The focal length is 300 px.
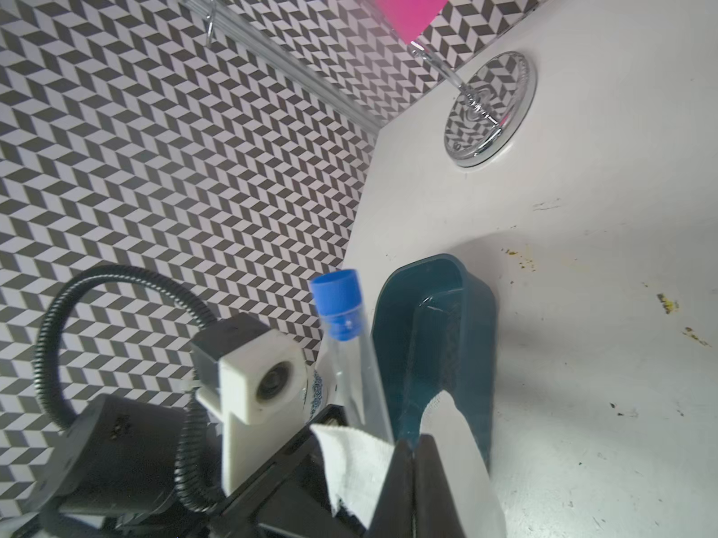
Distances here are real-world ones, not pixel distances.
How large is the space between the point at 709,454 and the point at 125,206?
767mm

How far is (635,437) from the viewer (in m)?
0.178

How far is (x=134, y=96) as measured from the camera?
23.10 inches

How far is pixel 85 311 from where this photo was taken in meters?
0.555

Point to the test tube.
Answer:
[349, 368]

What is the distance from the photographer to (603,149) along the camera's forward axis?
256 millimetres

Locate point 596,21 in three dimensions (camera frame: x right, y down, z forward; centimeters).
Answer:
(25.7, -25.1, 30.6)

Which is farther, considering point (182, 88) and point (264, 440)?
point (182, 88)

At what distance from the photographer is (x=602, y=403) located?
19.9 centimetres

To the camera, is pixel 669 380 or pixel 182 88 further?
pixel 182 88

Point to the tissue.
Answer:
(354, 462)

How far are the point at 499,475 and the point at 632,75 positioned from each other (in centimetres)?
36.2

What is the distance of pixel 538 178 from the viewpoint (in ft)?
1.011

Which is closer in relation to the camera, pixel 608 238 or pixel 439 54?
pixel 608 238

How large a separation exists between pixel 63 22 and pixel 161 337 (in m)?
0.493

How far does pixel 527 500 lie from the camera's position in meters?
0.224

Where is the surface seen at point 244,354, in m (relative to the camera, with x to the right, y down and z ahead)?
(-0.049, 0.036, 0.137)

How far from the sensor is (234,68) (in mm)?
660

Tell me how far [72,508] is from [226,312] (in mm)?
498
